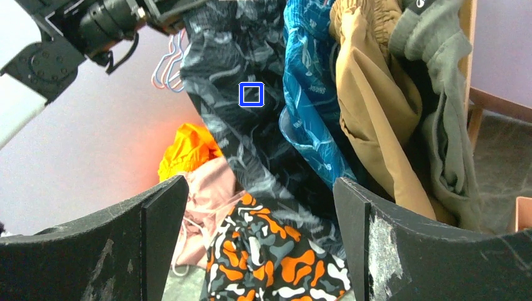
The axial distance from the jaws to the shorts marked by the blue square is 24.8 cm.
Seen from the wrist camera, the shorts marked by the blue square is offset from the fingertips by 2.5 cm left.
